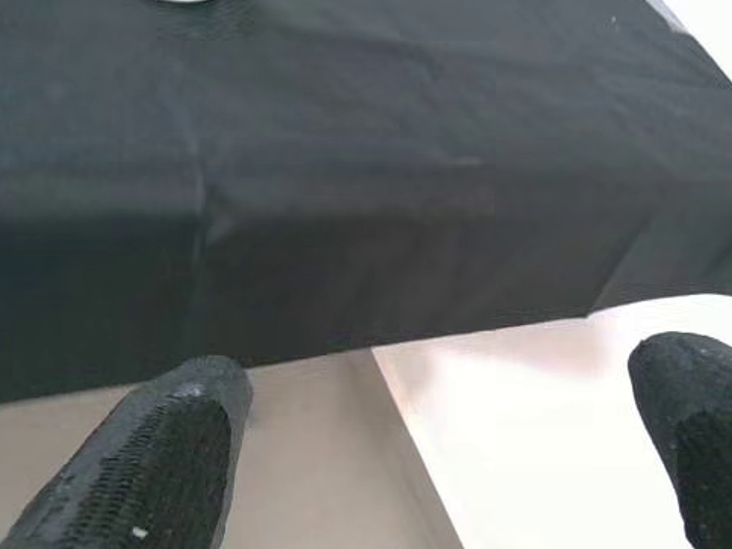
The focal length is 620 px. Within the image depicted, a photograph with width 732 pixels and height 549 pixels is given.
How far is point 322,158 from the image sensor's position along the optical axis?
237mm

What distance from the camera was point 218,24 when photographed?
0.25 metres

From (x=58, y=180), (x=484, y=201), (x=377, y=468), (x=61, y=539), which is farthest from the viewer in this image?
(x=377, y=468)

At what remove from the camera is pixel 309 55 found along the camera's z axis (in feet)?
0.87

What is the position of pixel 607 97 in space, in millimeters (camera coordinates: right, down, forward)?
(145, -106, 368)

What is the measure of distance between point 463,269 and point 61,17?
195 millimetres

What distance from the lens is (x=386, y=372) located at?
3.277ft

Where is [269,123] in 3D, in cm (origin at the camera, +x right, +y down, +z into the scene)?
(-3.5, -5.5, 23.1)

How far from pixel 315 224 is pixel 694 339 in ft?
0.55

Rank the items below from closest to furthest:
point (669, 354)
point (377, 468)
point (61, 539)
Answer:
point (61, 539) → point (669, 354) → point (377, 468)

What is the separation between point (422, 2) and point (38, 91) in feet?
0.68

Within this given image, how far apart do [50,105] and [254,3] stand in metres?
0.11

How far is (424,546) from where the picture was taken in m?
0.89

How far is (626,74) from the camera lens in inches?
15.80

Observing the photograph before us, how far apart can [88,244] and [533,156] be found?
0.20 metres

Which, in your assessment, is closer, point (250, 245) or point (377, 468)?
point (250, 245)

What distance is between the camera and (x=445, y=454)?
90.9 cm

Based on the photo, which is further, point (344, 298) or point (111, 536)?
point (344, 298)

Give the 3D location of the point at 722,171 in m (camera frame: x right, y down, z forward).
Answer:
(0.227, -0.066, 0.384)

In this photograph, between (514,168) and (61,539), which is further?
(514,168)

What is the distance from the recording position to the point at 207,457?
80mm

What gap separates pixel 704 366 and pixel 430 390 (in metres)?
0.85

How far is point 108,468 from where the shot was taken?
0.07 metres
